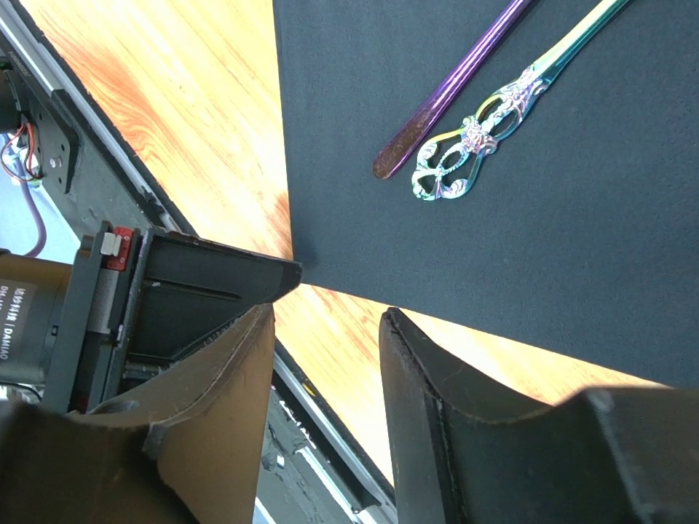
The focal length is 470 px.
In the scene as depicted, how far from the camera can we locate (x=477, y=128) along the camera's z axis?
18.0cm

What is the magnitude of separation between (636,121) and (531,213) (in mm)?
45

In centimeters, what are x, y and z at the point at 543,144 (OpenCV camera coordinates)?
(6.8, -4.2, 16.9)

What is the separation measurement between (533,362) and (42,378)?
206 millimetres

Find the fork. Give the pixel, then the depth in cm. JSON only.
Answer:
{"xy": [451, 86], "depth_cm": 18.0}

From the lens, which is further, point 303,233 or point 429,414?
point 303,233

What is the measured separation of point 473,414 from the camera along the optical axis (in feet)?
0.21

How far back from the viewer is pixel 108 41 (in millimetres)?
315

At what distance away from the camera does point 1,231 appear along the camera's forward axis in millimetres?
618

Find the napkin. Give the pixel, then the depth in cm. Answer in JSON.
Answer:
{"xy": [577, 241], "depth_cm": 17.3}

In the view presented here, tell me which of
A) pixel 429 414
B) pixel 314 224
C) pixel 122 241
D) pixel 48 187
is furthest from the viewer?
pixel 48 187

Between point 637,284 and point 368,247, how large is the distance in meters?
0.11

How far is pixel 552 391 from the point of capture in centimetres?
20.0

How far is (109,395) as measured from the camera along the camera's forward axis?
18.5 cm

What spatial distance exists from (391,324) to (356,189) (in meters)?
0.12

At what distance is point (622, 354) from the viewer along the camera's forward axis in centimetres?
17.7

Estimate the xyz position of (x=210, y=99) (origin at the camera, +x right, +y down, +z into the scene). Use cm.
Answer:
(-8.1, -9.5, 27.0)

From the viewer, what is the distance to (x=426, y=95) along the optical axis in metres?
0.19

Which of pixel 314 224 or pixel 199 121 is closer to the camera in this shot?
pixel 314 224
